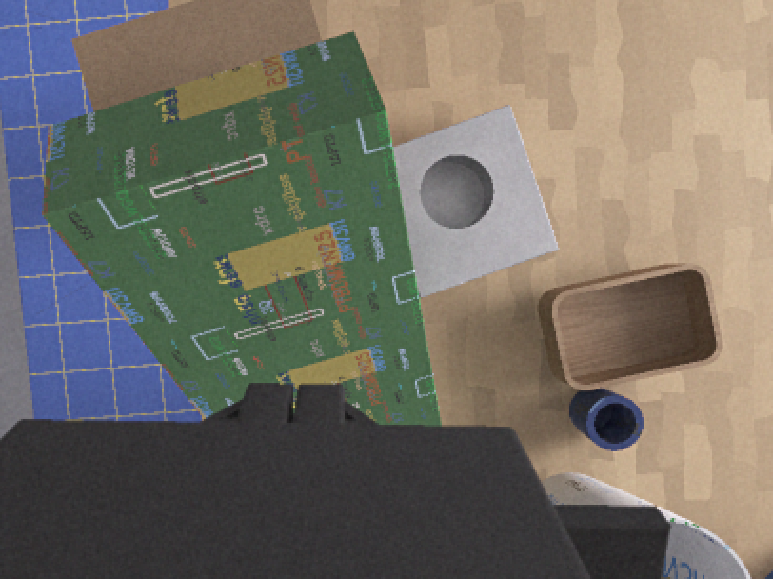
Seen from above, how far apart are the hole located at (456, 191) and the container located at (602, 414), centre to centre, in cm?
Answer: 15.4 centimeters
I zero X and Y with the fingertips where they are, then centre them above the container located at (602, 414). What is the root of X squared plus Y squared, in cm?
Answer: 16.7 centimeters
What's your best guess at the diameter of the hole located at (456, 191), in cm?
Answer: 3.9 centimeters
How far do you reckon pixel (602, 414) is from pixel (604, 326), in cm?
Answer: 5.2 centimeters
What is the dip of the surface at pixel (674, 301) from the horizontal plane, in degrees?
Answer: 1°
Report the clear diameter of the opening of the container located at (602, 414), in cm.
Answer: 2.3 centimeters
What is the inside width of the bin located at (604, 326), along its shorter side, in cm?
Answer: 5.1 centimeters
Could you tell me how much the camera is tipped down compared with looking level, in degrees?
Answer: 86°
